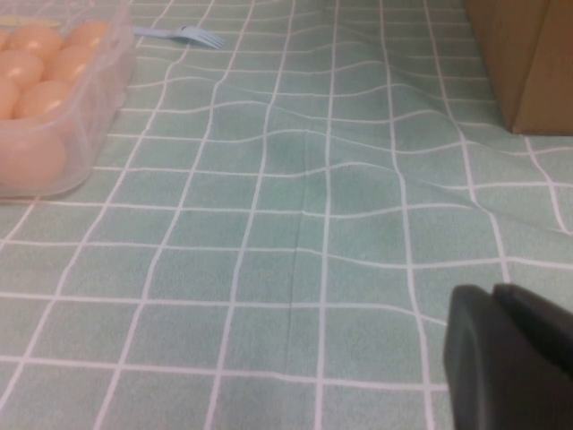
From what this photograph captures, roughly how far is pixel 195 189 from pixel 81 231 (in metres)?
0.074

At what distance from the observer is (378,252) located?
296mm

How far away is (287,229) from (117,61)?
0.666ft

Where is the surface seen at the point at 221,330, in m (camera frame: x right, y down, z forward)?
(-0.028, 0.053, 0.263)

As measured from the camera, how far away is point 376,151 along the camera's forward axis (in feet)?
1.199

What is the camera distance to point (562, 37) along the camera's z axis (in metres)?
0.332

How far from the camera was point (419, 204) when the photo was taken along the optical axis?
318 mm

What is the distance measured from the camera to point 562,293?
0.262 metres

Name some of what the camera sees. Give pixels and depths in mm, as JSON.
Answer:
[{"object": "brown cardboard box", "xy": [524, 58], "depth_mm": 355}]

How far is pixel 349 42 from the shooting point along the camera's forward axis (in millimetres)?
498

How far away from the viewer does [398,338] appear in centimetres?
25.2

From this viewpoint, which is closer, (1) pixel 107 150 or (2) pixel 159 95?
(1) pixel 107 150

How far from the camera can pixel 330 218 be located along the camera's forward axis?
1.048 feet

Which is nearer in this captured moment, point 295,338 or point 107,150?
point 295,338

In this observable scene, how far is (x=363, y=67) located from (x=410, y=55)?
0.047 meters

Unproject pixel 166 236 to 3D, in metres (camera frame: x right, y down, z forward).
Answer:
(-0.066, 0.009, 0.318)

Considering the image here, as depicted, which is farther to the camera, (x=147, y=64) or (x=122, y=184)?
(x=147, y=64)

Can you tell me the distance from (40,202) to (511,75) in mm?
327
